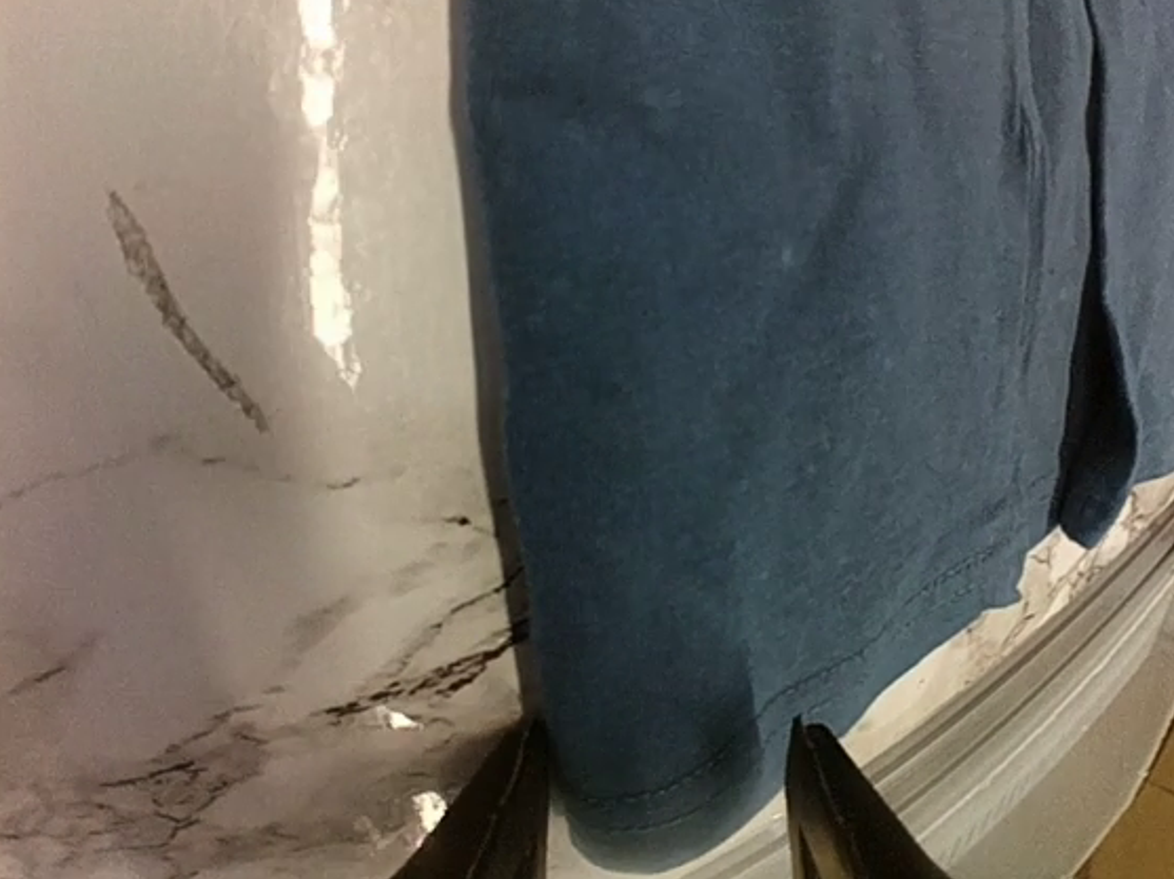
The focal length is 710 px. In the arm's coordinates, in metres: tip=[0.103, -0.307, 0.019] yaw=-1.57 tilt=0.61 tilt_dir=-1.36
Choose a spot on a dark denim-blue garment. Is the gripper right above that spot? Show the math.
Dark denim-blue garment: pixel (846, 146)
Where the gripper would land: (646, 739)
Gap right in the image ≈ 0.038 m
Gap up in the image ≈ 0.083 m
Image right, in the arm's axes = (cos(yaw), sin(yaw)) = (cos(-1.57), sin(-1.57)) = (0.001, -1.000)
Image up, in the arm's axes = (-sin(yaw), cos(yaw)) = (1.000, 0.001)
Move = gap right × image right + gap up × image up = 0.038 × (0.001, -1.000) + 0.083 × (1.000, 0.001) = (0.083, -0.038) m
Goal = tip + move = (0.103, -0.307) + (0.083, -0.038) = (0.186, -0.345) m
Distance to move = √(0.083² + (-0.038)²) = 0.091 m
Lined up (within 0.02 m)? 0.091 ≥ 0.02, so no
